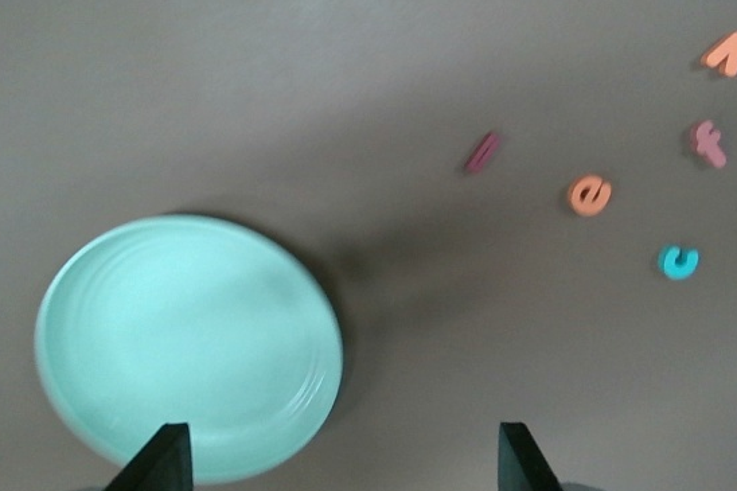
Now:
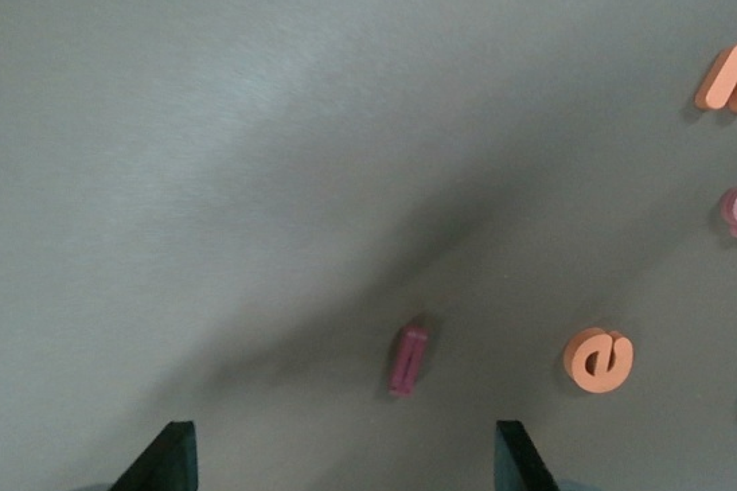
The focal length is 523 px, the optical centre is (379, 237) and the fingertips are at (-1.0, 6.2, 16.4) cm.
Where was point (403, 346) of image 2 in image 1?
[483, 142]
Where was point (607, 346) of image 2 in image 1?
[597, 185]
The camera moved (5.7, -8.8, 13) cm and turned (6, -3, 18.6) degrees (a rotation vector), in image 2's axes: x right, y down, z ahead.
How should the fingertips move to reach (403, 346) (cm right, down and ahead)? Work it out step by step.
Match in image 1: (483, 142)
Lens distortion: small
Corrected for the turn = (483, 142) rotated by (-6, 3, -18.6) degrees = (482, 164)
Shift in y = 164 − 346 = -182 px
Pixels from centre = 164 − 237 = -73 px
Depth = (focal length × move down − pixels from centre × move ahead) ÷ shift = (523 × (-8.8) − (-73) × 13) ÷ (-182) = (-4602.4 − (-949)) ÷ (-182) = -3653.4 ÷ (-182) = 20.1 cm
Right of the camera = (x − centre x) × depth ÷ focal length = (403 − 379) × 20.1 ÷ 523 = 0.9 cm
Down from the camera = (y − centre y) × depth ÷ focal length = (346 − 237) × 20.1 ÷ 523 = 4.2 cm
From the fingertips = (right, down, depth) − fingertips = (0.9, 4.2, 20.1) − (-1.0, 6.2, 16.4) = (1.9, -2.0, 3.7) cm
Between the fingers? no
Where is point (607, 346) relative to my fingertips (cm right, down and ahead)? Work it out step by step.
Match in image 1: (597, 185)
Lens distortion: small
Corrected for the turn = (597, 185) rotated by (-6, 3, -18.6) degrees = (607, 167)
Shift in y = 167 − 346 = -179 px
Pixels from centre = 167 − 237 = -70 px
Depth = (focal length × move down − pixels from centre × move ahead) ÷ shift = (523 × (-8.8) − (-70) × 13) ÷ (-179) = (-4602.4 − (-910)) ÷ (-179) = -3692.4 ÷ (-179) = 20.6 cm
Right of the camera = (x − centre x) × depth ÷ focal length = (607 − 379) × 20.6 ÷ 523 = 9.0 cm
Down from the camera = (y − centre y) × depth ÷ focal length = (346 − 237) × 20.6 ÷ 523 = 4.3 cm
From the fingertips = (right, down, depth) − fingertips = (9.0, 4.3, 20.6) − (-1.0, 6.2, 16.4) = (10.0, -1.9, 4.2) cm
Between the fingers? no
